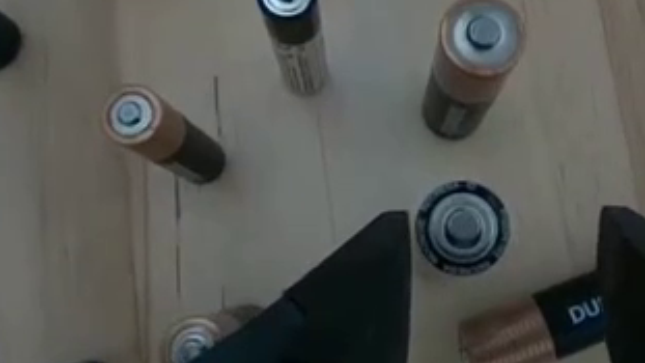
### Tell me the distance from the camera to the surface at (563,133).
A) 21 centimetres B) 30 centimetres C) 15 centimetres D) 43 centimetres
C

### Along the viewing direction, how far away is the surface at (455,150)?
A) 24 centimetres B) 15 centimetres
B

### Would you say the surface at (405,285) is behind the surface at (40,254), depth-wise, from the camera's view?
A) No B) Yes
A

